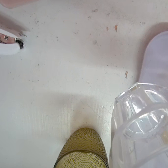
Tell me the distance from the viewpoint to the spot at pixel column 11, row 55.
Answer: That's 260 mm.
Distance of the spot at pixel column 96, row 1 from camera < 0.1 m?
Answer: No.
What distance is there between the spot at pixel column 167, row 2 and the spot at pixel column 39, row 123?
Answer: Looks like 257 mm.
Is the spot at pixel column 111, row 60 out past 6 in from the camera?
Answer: Yes.
